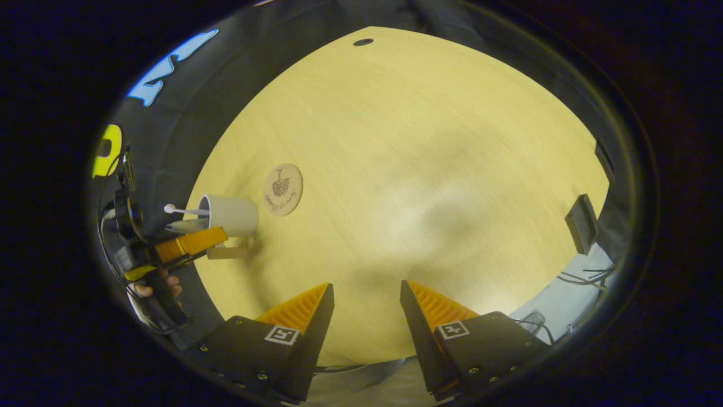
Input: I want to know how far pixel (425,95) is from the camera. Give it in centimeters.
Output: The estimated depth of pixel (425,95) from the camera is 21.7 cm.
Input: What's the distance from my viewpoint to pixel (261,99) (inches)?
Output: From the lens, pixel (261,99) is about 14.9 in away.
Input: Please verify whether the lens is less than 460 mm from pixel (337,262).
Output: yes
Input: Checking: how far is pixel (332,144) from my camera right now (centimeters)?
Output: Pixel (332,144) is at a depth of 26.0 cm.
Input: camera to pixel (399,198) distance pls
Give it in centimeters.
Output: From the viewpoint of this photo, pixel (399,198) is 21.6 cm away.
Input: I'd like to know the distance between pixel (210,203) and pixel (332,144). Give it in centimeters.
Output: From pixel (210,203) to pixel (332,144) it is 22.0 cm.
